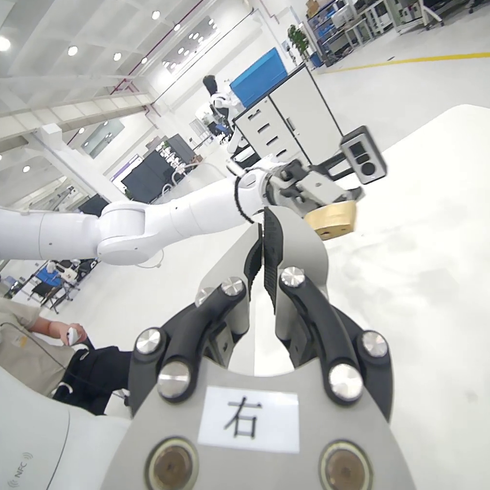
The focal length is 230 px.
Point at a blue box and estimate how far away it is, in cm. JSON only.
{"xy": [268, 71], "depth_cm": 179.7}
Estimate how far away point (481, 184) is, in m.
0.330
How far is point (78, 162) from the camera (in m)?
4.432
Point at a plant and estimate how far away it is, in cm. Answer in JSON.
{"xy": [298, 37], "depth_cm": 530.3}
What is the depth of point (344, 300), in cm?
36.1
